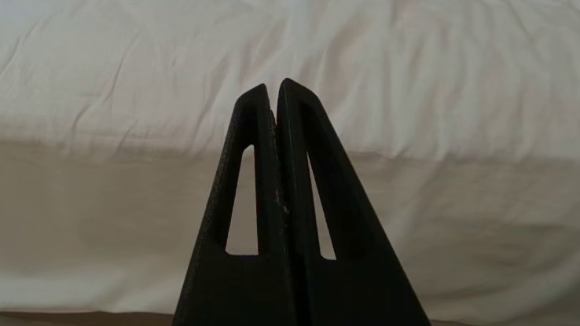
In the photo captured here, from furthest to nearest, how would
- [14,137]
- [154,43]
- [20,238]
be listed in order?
[20,238] > [154,43] > [14,137]

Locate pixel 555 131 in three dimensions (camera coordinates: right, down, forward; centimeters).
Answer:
(20.0, -2.5, 41.1)

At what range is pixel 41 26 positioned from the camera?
44.0 cm

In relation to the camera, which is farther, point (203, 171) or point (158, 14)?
point (158, 14)

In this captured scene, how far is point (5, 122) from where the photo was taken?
1.302ft

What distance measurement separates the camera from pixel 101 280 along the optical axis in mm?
521

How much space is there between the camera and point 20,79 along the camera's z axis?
0.408 m

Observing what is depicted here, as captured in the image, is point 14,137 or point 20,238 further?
point 20,238

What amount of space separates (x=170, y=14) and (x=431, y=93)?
24.4 cm

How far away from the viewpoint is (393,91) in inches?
16.43

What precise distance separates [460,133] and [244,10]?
21.9cm

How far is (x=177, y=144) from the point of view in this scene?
400 millimetres

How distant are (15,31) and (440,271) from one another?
44.5cm

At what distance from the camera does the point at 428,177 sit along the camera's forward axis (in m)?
0.416

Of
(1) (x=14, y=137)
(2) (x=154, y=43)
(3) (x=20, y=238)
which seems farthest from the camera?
(3) (x=20, y=238)

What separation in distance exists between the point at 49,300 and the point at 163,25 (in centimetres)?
32.2

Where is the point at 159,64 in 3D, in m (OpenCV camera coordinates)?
(-0.112, -0.084, 0.420)

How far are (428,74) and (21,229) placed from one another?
16.12 inches

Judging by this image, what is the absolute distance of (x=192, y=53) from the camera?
0.430 meters

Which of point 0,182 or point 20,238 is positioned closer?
point 0,182

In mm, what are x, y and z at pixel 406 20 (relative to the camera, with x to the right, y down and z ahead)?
(103, -127, 459)

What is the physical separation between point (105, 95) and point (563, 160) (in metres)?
0.362

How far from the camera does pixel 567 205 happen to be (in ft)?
1.405
